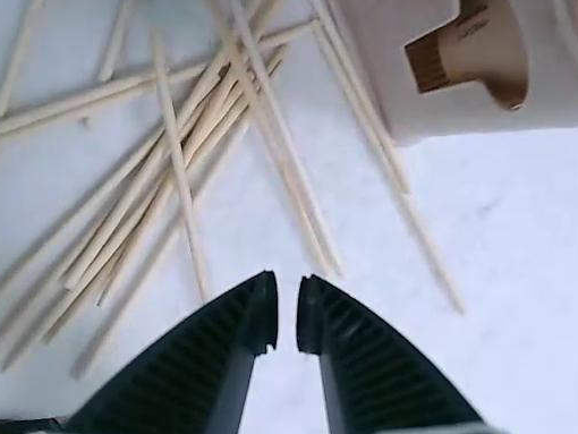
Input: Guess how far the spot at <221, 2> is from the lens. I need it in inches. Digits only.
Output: 10.4
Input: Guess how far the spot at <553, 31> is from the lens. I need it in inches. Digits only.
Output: 5.3
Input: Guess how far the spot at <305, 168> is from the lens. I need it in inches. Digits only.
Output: 11.0
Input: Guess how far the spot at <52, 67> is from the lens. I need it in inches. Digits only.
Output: 9.9
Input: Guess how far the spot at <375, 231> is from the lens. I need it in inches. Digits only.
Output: 11.5
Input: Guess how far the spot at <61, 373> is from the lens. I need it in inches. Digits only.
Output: 10.3
